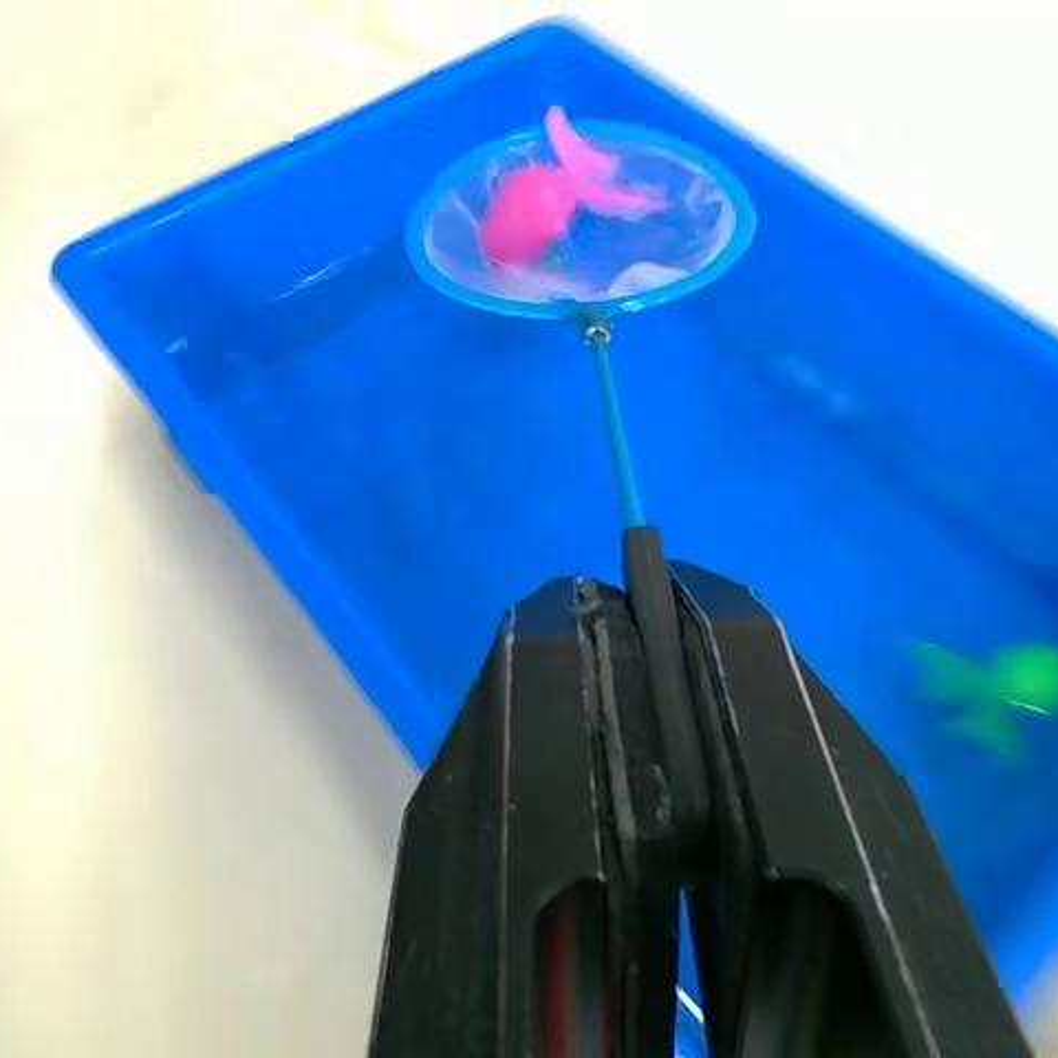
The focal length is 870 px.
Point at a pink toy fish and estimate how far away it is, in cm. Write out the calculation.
Pixel: (538, 199)
Edge pixels: (514, 265), (609, 155)
Size in the image = sqrt((609 - 514)^2 + (265 - 155)^2) = 145 px
Physical size ≈ 3.4 cm
Distance = focal length * physical size / size in the image = 870 * 3.4 / 145 = 20.4 cm
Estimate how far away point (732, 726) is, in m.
0.06
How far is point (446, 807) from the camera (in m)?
0.06
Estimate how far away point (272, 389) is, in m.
0.28
